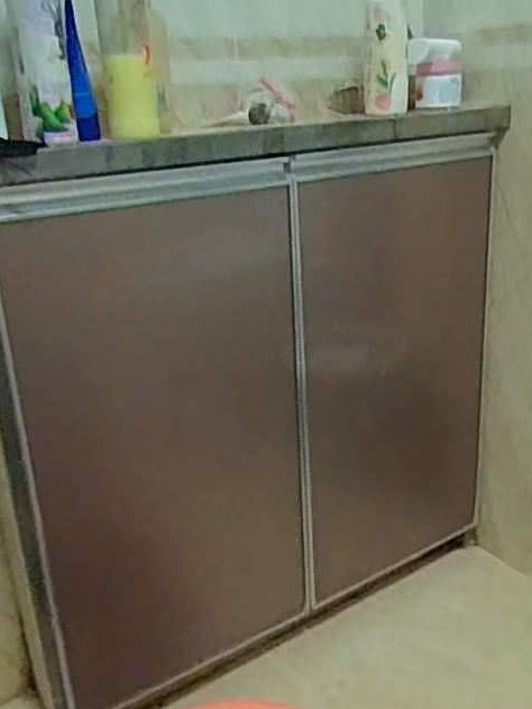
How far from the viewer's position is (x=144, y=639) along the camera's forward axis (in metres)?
1.013

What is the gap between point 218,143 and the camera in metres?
0.822

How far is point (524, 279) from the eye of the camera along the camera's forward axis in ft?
3.581

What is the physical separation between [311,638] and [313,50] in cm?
91.1

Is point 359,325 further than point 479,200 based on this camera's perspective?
Yes

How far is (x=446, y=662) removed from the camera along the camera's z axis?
1078 millimetres

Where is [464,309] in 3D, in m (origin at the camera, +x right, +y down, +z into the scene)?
(0.337, -0.077, 1.192)

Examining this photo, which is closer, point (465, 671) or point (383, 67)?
point (383, 67)

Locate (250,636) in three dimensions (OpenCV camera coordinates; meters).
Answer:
(-0.023, 0.424, 1.076)

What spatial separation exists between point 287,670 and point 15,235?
75.5 centimetres

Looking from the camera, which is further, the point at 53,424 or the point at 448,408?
the point at 448,408

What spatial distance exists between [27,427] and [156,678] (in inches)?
17.54

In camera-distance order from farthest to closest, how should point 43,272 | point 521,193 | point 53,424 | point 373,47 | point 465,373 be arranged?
point 465,373 > point 521,193 > point 373,47 > point 53,424 > point 43,272

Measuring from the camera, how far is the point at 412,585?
1.226m

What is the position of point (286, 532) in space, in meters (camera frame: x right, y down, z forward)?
(0.032, 0.270, 1.085)

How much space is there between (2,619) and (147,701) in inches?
10.31

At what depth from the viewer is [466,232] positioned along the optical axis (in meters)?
1.141

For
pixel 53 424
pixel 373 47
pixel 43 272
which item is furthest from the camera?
pixel 373 47

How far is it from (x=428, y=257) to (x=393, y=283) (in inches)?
3.44

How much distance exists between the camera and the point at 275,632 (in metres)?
1.088

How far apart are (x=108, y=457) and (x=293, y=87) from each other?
601mm

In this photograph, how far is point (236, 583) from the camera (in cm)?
106.8

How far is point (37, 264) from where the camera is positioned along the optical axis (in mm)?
760
